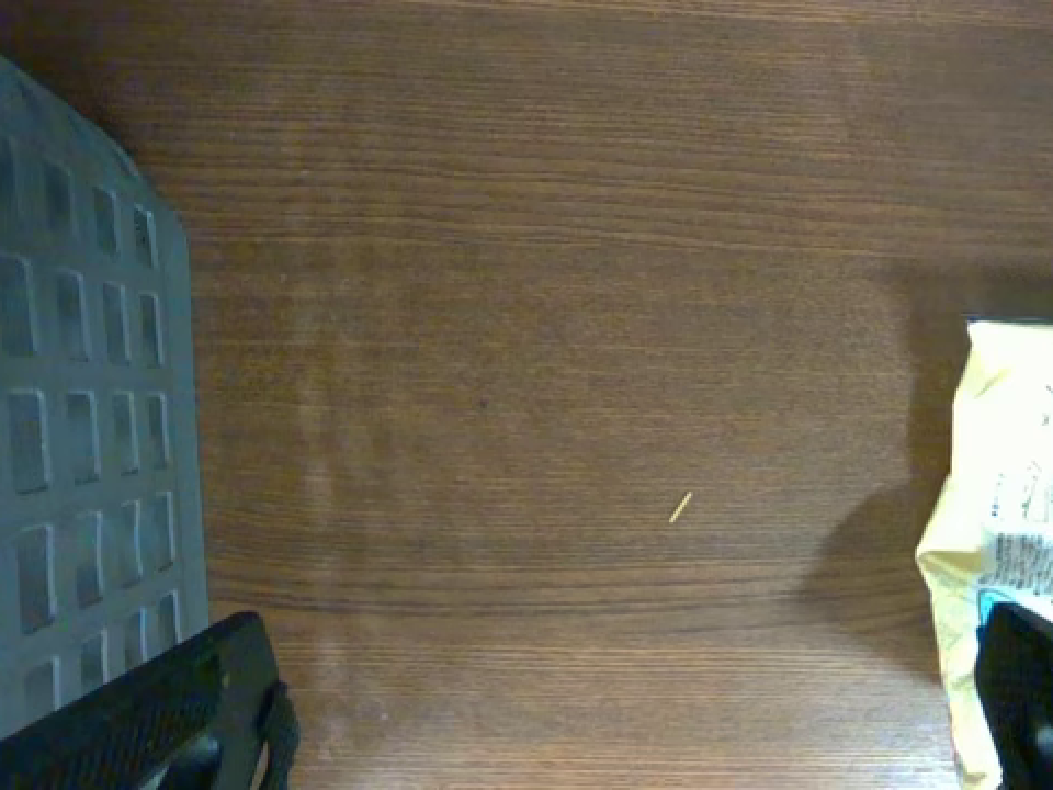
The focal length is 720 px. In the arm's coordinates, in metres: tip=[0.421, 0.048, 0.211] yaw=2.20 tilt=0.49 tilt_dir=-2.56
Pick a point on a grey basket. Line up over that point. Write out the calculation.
Grey basket: at (66, 547)
Where the gripper would land: (617, 488)
Error right in the image ≈ -0.158 m
Error up in the image ≈ -0.008 m
Image right, in the arm's axes = (cos(yaw), sin(yaw)) = (cos(2.20), sin(2.20)) = (-0.589, 0.808)
Image up, in the arm's axes = (-sin(yaw), cos(yaw)) = (-0.808, -0.589)
Move = error right × image right + error up × image up = -0.158 × (-0.589, 0.808) + (-0.008) × (-0.808, -0.589) = (0.100, -0.123) m
Goal = tip + move = (0.421, 0.048) + (0.100, -0.123) = (0.521, -0.075) m
Length of the move = √(0.100² + (-0.123)²) = 0.159 m
Lined up before the move (within 0.02 m)? 0.159 ≥ 0.02, so no
